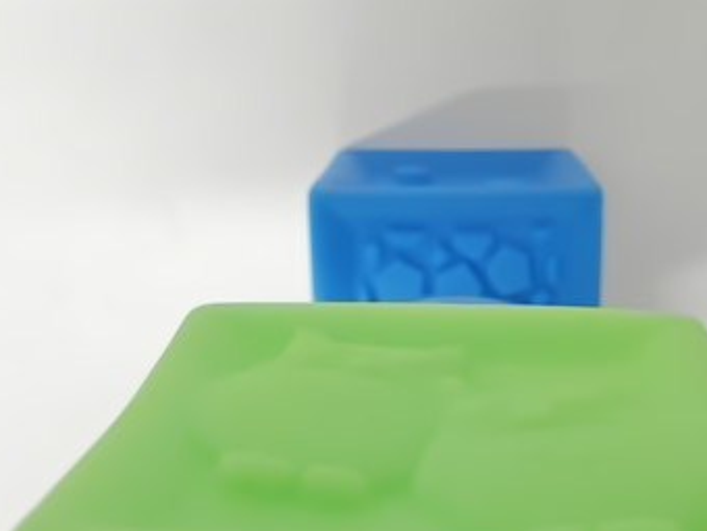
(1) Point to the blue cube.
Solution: <458, 225>
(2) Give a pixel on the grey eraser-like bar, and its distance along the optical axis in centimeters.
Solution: This image doesn't seem to have a grey eraser-like bar in it.
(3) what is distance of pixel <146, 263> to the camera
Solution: 25.4 cm
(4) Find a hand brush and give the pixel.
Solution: I'd need a view that shows the hand brush, and this one doesn't.
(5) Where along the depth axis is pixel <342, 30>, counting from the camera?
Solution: 23.7 cm
